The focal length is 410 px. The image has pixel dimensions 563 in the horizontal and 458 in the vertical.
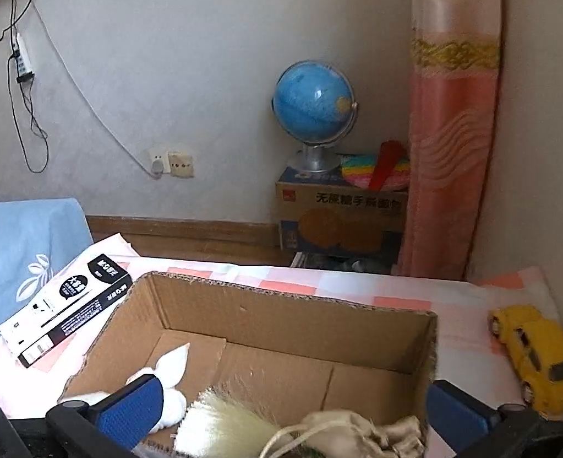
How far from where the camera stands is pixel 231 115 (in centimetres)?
120.5

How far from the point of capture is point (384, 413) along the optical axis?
0.26m

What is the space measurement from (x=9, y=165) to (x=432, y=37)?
1.73m

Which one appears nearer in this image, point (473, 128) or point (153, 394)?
point (153, 394)

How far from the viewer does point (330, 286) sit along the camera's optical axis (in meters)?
0.40

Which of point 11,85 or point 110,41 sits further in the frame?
point 11,85

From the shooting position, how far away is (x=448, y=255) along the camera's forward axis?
2.619ft

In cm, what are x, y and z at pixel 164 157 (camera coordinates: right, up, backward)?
(-39.3, 24.7, -134.4)

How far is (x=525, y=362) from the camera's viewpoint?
0.27 m

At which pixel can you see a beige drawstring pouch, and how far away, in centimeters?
[355,443], 18.7 centimeters

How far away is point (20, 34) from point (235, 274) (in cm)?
142.8

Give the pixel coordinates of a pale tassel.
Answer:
(228, 426)

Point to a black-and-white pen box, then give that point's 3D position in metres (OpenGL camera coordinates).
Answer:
(69, 311), at (-0.217, -0.077, -0.371)

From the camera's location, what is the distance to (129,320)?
0.30 meters

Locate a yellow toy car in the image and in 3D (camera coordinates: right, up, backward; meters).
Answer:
(539, 357), at (0.194, -0.091, -0.253)

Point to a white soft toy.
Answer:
[170,382]

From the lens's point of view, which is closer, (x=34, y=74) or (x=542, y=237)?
(x=542, y=237)

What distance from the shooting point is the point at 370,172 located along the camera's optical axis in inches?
39.54

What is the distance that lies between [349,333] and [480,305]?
15.6 centimetres

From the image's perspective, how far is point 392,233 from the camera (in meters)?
0.99

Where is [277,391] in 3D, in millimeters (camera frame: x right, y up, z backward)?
(-4, -121, -291)

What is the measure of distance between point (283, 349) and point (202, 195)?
112.8 centimetres
